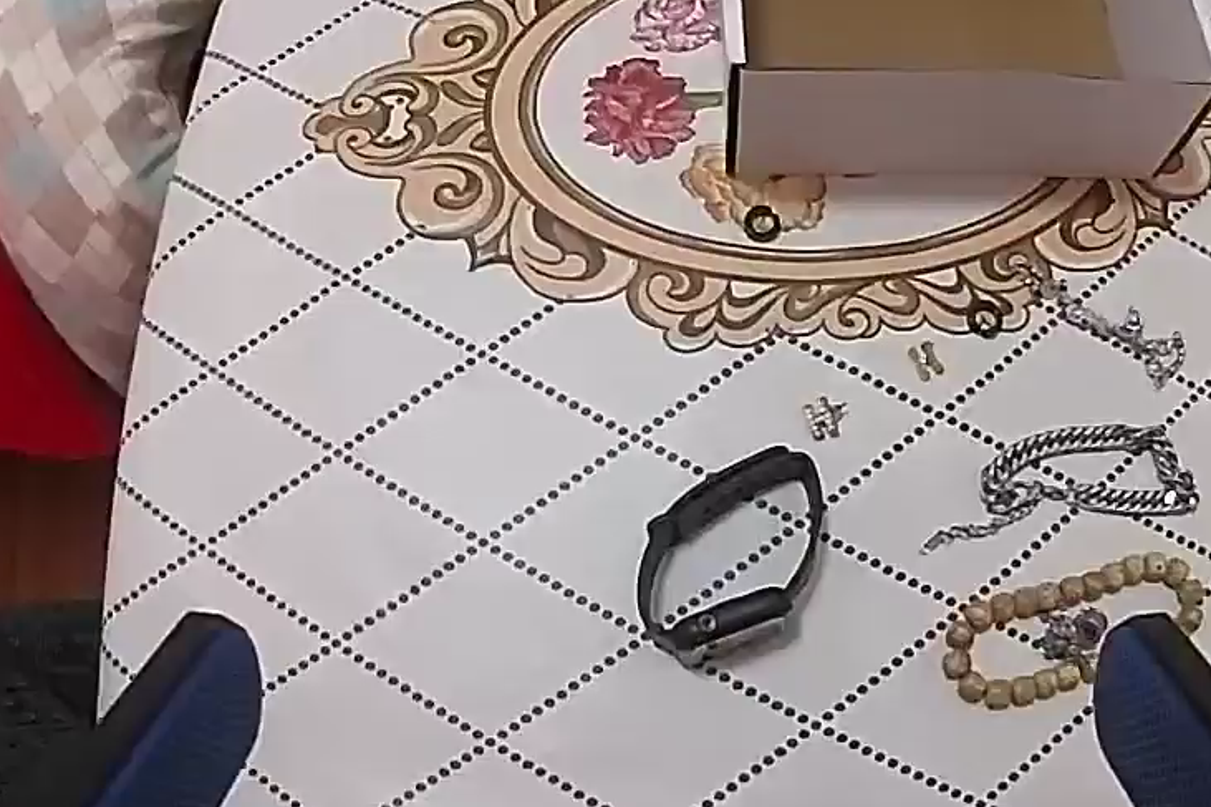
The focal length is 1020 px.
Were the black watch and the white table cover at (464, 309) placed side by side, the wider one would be the white table cover.
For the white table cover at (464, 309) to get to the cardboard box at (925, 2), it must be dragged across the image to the right.
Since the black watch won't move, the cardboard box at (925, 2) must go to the left in the image to meet it.
